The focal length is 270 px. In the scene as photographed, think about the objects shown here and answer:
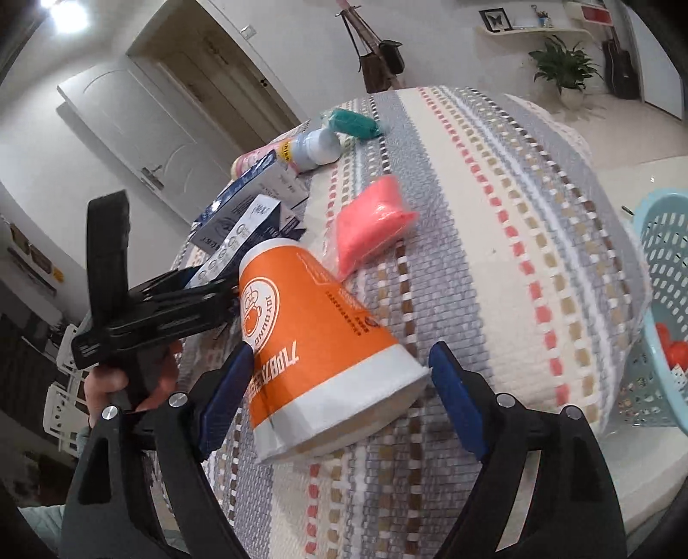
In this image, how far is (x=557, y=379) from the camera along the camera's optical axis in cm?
7.7

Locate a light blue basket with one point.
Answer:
[662, 275]

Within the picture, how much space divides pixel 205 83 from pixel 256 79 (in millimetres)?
628

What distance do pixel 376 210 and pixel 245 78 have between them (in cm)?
344.0

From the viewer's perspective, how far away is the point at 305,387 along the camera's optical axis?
8.6cm

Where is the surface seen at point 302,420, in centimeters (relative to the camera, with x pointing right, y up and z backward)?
(-1.4, -4.7, -7.9)

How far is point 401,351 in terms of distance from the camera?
0.095 m

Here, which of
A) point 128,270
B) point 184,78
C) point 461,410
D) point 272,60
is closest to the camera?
point 461,410

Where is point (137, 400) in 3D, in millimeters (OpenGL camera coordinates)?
(-148, -86, -132)

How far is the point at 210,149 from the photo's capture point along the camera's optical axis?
1801mm

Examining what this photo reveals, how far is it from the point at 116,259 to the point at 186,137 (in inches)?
82.75

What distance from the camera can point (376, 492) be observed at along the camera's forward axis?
92mm

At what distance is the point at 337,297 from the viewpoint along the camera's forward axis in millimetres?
117

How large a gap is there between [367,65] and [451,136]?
1284 mm

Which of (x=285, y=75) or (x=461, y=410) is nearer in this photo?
(x=461, y=410)

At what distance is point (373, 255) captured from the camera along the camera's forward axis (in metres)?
0.171

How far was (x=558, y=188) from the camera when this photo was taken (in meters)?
0.115

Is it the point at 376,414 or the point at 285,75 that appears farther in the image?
the point at 285,75
